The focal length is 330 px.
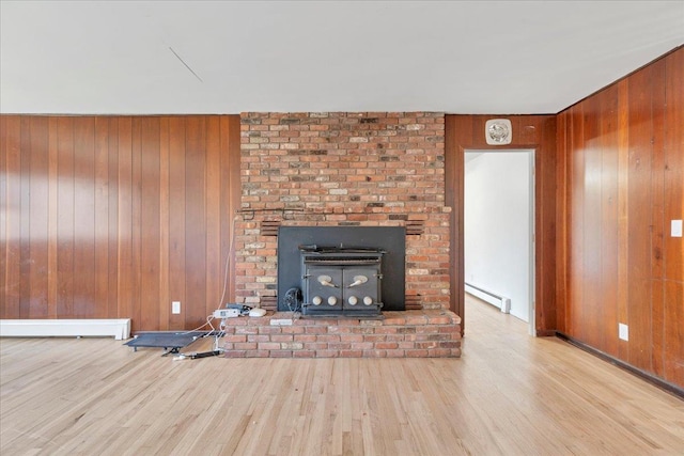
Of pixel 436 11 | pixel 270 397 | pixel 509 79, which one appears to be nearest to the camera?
pixel 436 11

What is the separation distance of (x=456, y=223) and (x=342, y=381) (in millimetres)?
1967

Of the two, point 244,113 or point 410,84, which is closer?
point 410,84

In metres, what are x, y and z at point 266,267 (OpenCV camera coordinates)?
(-0.77, 0.40, 3.33)

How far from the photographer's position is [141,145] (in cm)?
352

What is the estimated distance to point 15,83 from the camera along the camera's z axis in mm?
2740

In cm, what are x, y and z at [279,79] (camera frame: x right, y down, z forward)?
(-50, -119, 262)

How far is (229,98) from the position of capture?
3.04 metres

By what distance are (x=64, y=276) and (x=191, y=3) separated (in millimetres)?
3253

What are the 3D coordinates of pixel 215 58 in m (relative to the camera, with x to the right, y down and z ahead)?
(-0.89, -1.19, 2.30)

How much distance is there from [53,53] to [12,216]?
2.25 metres

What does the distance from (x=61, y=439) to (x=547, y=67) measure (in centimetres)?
391

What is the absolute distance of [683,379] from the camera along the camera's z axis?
85.0 inches

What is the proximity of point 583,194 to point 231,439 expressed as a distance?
3.50 meters

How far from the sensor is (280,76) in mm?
2570

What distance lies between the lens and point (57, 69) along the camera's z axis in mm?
2490

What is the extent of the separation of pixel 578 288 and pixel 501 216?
1671mm

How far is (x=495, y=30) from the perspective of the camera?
1.97 metres

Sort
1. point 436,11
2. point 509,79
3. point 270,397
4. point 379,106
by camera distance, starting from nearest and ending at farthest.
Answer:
1. point 436,11
2. point 270,397
3. point 509,79
4. point 379,106

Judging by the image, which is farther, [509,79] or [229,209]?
[229,209]

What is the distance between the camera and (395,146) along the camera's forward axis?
3365mm

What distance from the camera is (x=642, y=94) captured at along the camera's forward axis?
97.0 inches

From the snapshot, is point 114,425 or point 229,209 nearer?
point 114,425
